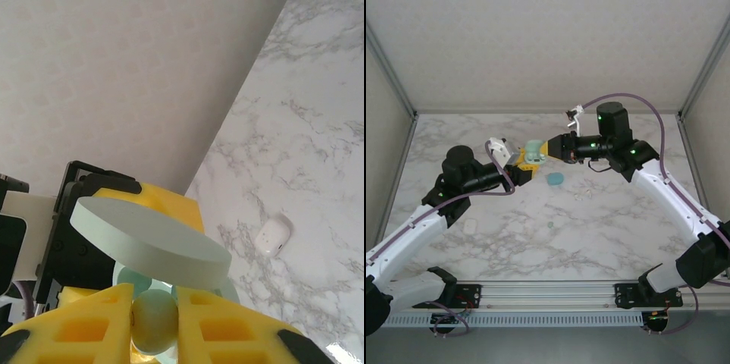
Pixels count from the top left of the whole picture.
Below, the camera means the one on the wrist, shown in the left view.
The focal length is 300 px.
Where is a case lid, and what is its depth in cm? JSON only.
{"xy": [149, 238], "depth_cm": 7.7}
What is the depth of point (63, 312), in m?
0.071
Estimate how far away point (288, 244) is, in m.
0.448
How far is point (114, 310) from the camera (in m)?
0.072
